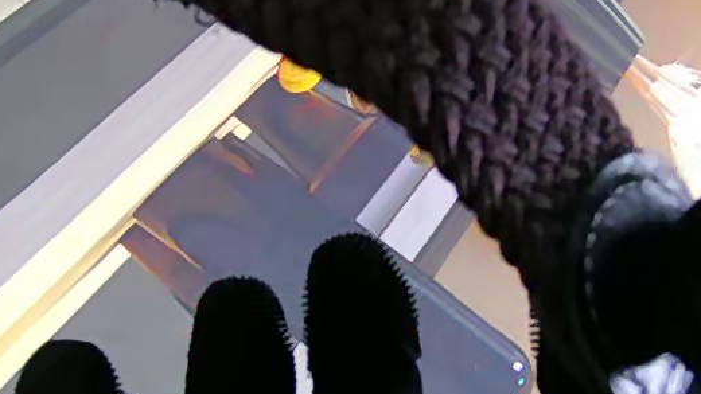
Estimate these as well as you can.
dist the surface at (x=178, y=132) to the surface at (x=620, y=149)	399 mm.
the surface at (x=620, y=149) vs the surface at (x=178, y=132) farther	The surface at (x=178, y=132).
the surface at (x=7, y=109) z-depth	440 mm.
depth at the surface at (x=176, y=137)	461 mm.
depth of the surface at (x=287, y=270)	439 mm.
viewer distance to the surface at (x=108, y=137)	448 mm.
